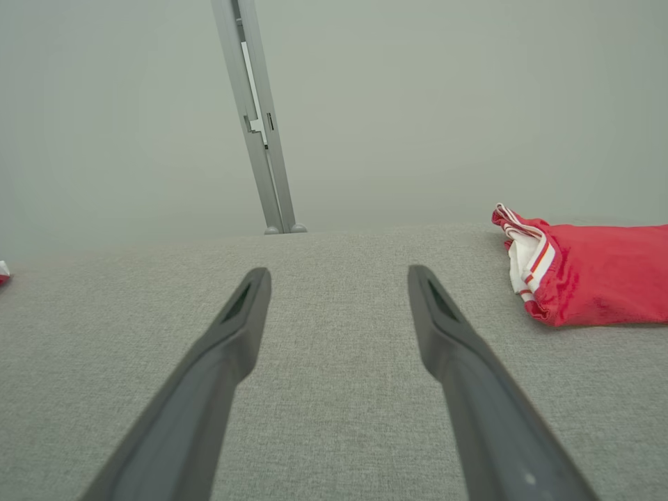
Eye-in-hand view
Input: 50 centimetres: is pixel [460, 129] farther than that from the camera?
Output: Yes.
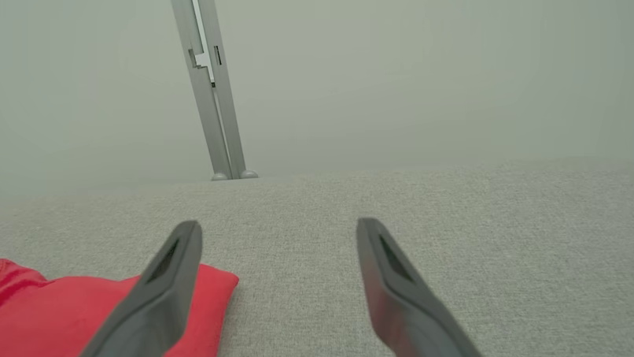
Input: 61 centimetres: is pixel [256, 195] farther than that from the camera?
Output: No.
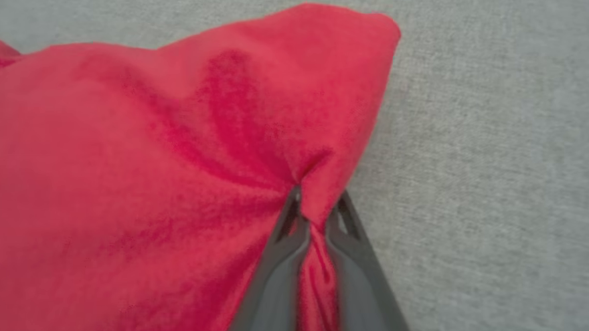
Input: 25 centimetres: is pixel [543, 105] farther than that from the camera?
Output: No.
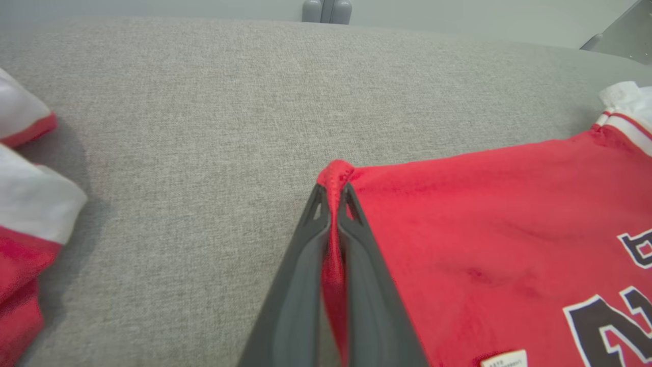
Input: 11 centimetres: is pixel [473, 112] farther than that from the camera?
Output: Yes.
